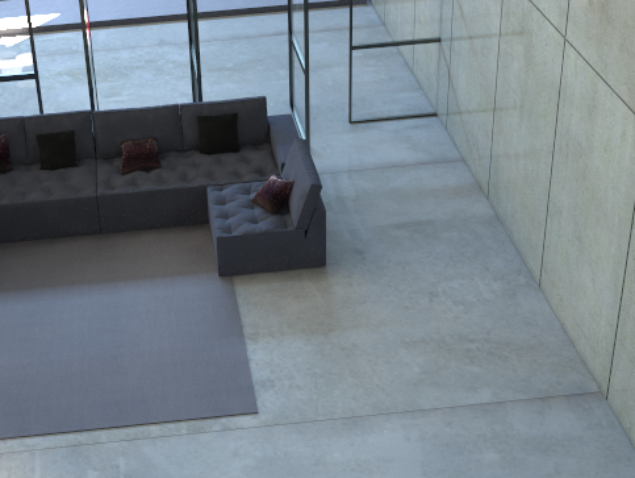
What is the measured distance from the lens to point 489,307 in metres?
9.79

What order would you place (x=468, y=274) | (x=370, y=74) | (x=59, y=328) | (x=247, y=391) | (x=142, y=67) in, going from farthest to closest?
1. (x=142, y=67)
2. (x=370, y=74)
3. (x=468, y=274)
4. (x=59, y=328)
5. (x=247, y=391)

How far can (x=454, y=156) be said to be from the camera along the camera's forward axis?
11.9 meters

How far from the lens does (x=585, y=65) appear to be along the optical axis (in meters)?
8.43

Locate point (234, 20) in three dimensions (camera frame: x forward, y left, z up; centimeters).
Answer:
(1486, 107, 284)

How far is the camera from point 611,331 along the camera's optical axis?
28.2ft

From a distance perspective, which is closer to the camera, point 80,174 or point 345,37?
point 80,174

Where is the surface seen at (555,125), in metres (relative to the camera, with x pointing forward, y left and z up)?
(9.17, -1.83, 0.89)

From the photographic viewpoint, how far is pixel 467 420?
8676 mm

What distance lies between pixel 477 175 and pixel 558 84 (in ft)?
8.04

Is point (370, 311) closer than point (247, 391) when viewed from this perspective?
No

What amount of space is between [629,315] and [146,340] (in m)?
3.68

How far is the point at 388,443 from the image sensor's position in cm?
847

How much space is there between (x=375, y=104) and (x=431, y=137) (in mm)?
717

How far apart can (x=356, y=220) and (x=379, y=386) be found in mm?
2298

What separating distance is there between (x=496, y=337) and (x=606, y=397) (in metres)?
0.99

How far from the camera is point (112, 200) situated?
1048cm

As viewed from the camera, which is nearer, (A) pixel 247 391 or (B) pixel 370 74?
(A) pixel 247 391

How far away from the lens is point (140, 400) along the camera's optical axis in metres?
8.78

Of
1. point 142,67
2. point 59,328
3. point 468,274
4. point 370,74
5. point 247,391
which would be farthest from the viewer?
point 142,67

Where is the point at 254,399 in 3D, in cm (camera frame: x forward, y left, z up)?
(881, 48, -120)

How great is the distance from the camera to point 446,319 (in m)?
9.66

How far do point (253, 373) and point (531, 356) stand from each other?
2.16 m
